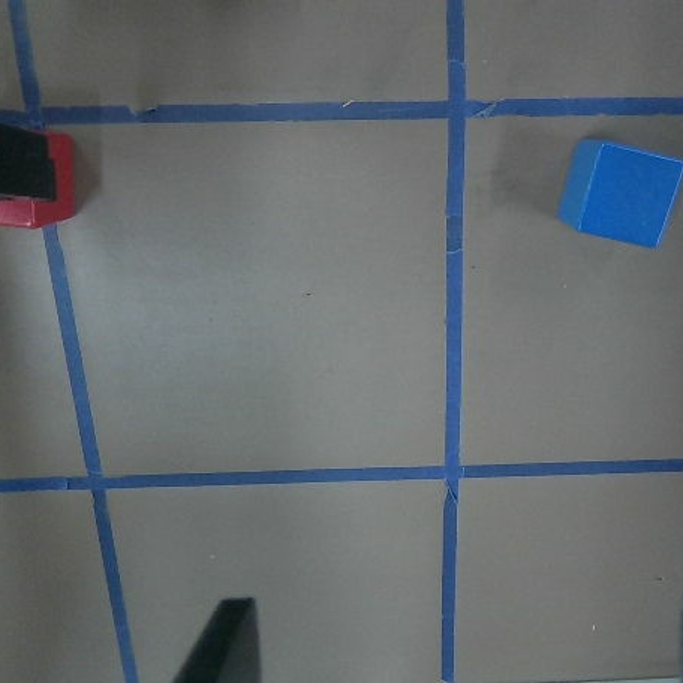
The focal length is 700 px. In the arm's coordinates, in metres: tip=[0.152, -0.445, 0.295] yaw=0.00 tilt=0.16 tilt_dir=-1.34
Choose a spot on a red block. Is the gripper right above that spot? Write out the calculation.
Red block: pixel (12, 213)
Going straight down, the gripper lands at: (414, 326)
Offset right in the picture ≈ -0.216 m
Offset up in the picture ≈ 0.080 m
Picture right, in the arm's axes = (cos(yaw), sin(yaw)) = (cos(0.00), sin(0.00)) = (1.000, 0.000)
Picture up, in the arm's axes = (-sin(yaw), cos(yaw)) = (0.000, 1.000)
Move = offset right × picture right + offset up × picture up = -0.216 × (1.000, 0.000) + 0.080 × (0.000, 1.000) = (-0.216, 0.080) m
New position = tip + move = (0.152, -0.445) + (-0.216, 0.080) = (-0.064, -0.365) m
Distance to move = √((-0.216)² + 0.080²) = 0.230 m
Lined up (within 0.02 m)? 0.230 ≥ 0.02, so no
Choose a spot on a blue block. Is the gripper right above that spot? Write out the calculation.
Blue block: pixel (622, 187)
Going straight down, the gripper lands at: (414, 326)
Offset right in the picture ≈ 0.112 m
Offset up in the picture ≈ 0.086 m
Picture right, in the arm's axes = (cos(yaw), sin(yaw)) = (cos(0.00), sin(0.00)) = (1.000, 0.000)
Picture up, in the arm's axes = (-sin(yaw), cos(yaw)) = (0.000, 1.000)
Move = offset right × picture right + offset up × picture up = 0.112 × (1.000, 0.000) + 0.086 × (0.000, 1.000) = (0.112, 0.086) m
New position = tip + move = (0.152, -0.445) + (0.112, 0.086) = (0.264, -0.359) m
Distance to move = √(0.112² + 0.086²) = 0.141 m
Lined up (within 0.02 m)? 0.141 ≥ 0.02, so no
